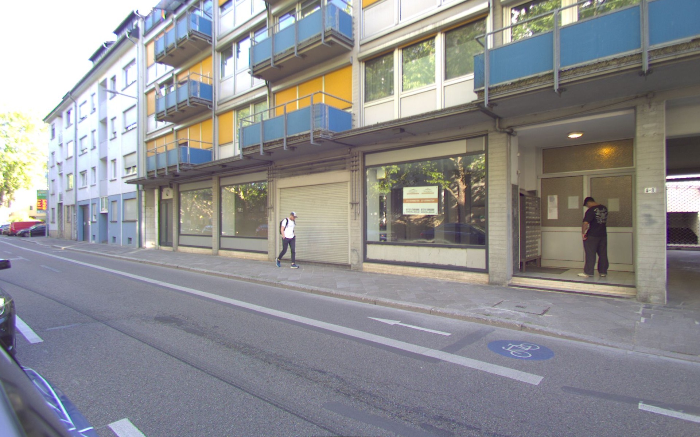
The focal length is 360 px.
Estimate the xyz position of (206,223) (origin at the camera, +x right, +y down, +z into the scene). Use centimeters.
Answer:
(-740, 33, 1957)

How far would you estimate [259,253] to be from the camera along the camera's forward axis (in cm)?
1383

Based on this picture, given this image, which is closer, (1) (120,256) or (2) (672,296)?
(2) (672,296)

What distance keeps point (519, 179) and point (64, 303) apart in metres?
9.84

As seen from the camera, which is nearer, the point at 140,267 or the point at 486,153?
the point at 486,153

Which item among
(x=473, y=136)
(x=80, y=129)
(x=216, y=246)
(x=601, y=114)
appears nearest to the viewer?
(x=601, y=114)

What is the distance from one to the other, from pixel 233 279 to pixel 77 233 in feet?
94.6

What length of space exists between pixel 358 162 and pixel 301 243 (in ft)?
11.6

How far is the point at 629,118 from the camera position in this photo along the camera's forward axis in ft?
23.1

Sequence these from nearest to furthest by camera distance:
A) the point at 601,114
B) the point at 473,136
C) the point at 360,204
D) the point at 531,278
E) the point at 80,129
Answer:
1. the point at 601,114
2. the point at 531,278
3. the point at 473,136
4. the point at 360,204
5. the point at 80,129

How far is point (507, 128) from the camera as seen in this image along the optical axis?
7.68 m

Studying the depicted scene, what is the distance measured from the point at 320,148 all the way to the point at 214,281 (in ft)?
15.7

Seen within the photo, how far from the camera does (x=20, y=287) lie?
357 inches

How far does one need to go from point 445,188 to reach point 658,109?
27.2 feet

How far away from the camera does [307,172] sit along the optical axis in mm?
11953

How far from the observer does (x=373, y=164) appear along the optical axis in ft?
33.6

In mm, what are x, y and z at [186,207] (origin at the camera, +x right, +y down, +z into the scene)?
(-8132, -523, 18742)

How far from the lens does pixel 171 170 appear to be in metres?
15.6

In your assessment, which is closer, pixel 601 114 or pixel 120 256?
pixel 601 114

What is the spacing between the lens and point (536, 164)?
31.1 feet

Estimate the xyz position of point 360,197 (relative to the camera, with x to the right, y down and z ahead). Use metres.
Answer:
(0.47, -0.54, 10.39)

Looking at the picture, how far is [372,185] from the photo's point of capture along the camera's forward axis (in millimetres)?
10697

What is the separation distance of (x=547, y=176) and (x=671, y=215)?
11.7 ft
